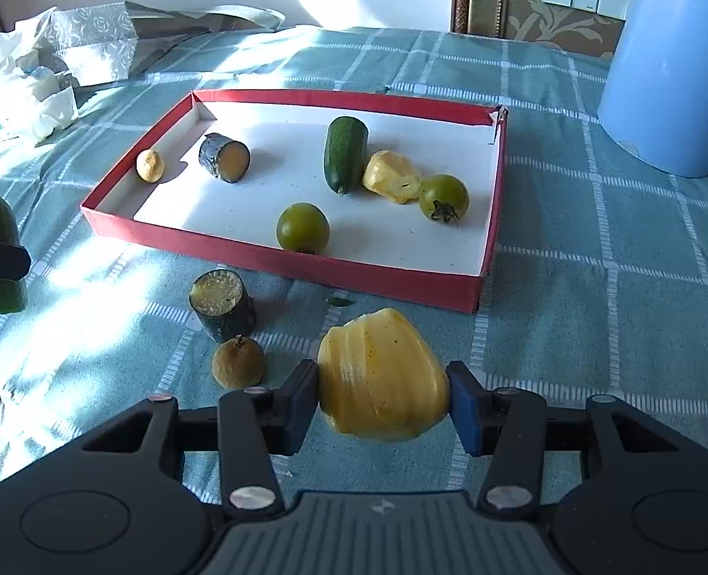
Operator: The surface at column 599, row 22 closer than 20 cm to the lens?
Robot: no
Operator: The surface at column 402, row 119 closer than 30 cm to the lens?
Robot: no
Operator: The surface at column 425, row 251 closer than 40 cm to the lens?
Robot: yes
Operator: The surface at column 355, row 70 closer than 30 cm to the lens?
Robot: no
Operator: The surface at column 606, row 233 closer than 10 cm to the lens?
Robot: no
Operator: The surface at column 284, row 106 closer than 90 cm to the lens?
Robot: yes
